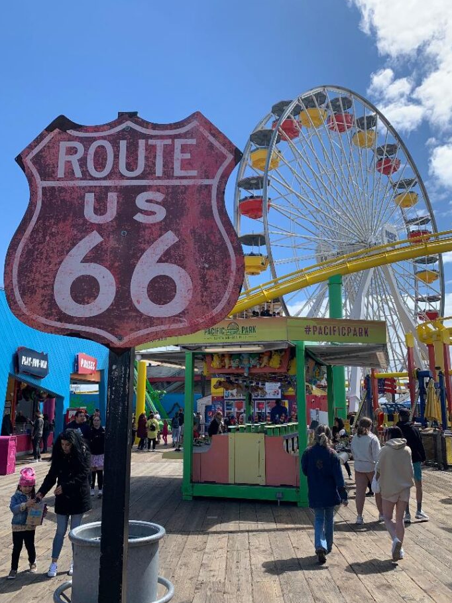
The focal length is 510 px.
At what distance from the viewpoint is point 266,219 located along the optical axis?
76.3ft

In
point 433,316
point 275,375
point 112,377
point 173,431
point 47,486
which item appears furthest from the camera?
point 433,316

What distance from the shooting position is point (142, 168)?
282 centimetres

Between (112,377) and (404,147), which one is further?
(404,147)

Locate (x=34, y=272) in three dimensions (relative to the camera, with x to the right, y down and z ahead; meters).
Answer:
(-1.02, -0.15, 2.71)

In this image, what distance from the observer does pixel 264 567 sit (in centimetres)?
540

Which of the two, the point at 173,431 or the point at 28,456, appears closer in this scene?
the point at 28,456

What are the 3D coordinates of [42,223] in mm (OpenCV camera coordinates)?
(-999, -421, 2771)

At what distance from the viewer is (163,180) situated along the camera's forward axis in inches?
110

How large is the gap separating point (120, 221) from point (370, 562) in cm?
485

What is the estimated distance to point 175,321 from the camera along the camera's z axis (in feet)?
8.60

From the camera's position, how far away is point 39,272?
8.87ft

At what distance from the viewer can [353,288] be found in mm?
30936

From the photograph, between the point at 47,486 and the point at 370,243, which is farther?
the point at 370,243

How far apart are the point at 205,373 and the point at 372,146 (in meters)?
25.1

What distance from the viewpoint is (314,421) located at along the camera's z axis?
1063 cm

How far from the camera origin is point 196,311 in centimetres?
261

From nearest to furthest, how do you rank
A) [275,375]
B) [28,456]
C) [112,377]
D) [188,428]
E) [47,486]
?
[112,377] → [47,486] → [188,428] → [275,375] → [28,456]

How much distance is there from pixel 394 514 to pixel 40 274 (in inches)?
289

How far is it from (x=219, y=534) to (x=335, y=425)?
19.5ft

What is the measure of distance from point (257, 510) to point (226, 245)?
22.4ft

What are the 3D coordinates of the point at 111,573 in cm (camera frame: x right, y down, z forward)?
(-54, 129, 238)

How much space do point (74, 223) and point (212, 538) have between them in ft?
17.3
